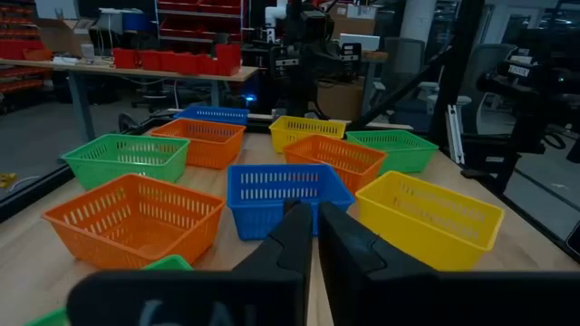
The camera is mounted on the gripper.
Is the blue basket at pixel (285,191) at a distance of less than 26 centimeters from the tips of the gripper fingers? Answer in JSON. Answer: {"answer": false}
